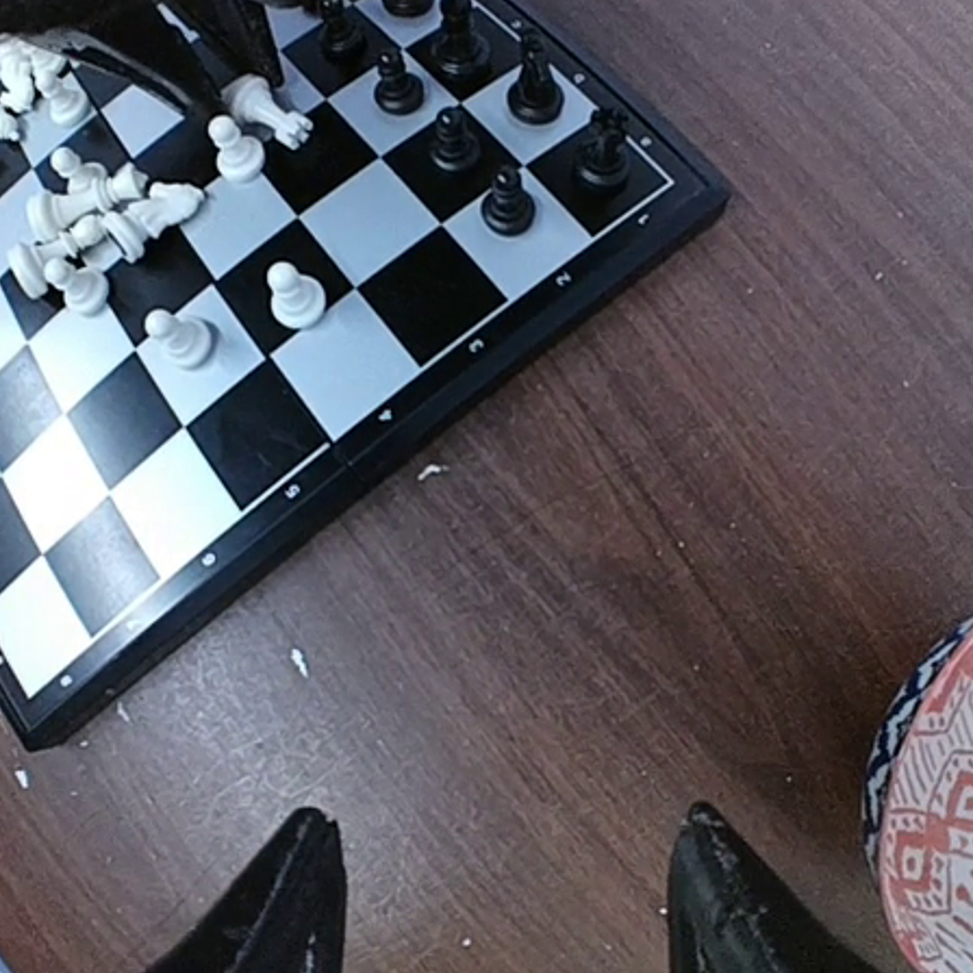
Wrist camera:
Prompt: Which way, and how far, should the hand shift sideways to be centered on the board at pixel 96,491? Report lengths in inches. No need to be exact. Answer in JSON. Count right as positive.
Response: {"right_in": -5}

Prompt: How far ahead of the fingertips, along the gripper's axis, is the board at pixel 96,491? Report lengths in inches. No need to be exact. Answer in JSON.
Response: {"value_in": 5}

